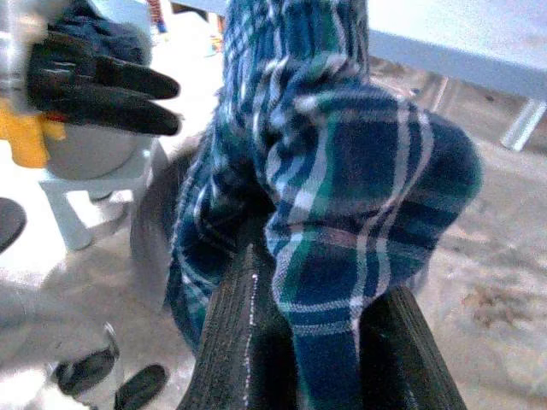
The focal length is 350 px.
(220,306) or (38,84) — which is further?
(38,84)

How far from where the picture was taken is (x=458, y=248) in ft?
3.68

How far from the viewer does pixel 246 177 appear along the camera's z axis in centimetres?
8.9

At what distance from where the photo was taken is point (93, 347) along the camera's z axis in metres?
0.48

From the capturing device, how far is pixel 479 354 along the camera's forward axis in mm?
906

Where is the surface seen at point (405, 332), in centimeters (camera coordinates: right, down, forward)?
(2.3, 2.3, 6.1)

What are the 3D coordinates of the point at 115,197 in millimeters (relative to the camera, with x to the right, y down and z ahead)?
(-559, -11, 1232)

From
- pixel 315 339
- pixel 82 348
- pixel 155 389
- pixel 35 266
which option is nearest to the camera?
pixel 315 339

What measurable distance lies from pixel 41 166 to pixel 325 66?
89.9 centimetres

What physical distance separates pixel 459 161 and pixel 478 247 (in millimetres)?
1255

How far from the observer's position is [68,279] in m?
1.01

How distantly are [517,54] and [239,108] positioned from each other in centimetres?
54.5

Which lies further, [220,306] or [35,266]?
[35,266]

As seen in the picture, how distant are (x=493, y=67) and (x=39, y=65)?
517 mm

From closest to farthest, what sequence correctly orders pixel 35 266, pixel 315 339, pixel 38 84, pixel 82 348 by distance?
pixel 315 339 < pixel 38 84 < pixel 82 348 < pixel 35 266

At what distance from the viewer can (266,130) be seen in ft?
0.23

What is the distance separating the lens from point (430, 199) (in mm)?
63

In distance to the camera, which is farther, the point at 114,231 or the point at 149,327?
the point at 114,231

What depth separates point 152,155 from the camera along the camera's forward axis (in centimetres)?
100.8

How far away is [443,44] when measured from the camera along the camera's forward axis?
486mm

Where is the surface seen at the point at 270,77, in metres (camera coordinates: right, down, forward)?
(-0.001, -0.026, 0.074)

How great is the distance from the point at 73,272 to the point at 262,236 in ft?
3.75

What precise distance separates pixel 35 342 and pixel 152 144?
714 millimetres
